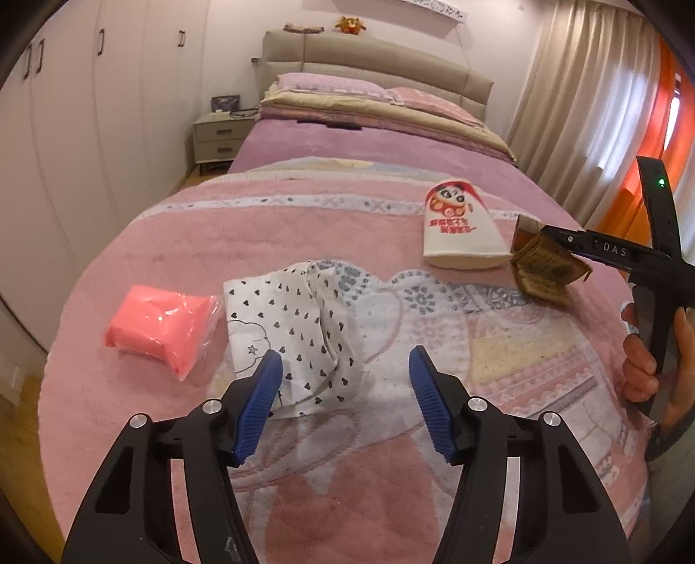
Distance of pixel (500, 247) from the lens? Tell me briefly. 19.7 cm from the camera.
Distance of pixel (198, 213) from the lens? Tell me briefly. 19.6 cm from the camera.
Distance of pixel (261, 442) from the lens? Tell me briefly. 10.6 cm from the camera.
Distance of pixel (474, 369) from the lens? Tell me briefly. 15.0 cm from the camera.
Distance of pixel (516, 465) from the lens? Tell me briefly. 10.8 cm from the camera.
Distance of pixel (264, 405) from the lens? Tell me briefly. 8.7 cm from the camera.
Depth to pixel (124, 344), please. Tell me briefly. Around 10.7 cm.
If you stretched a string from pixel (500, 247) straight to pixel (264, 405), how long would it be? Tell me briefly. I get 20.7 cm.
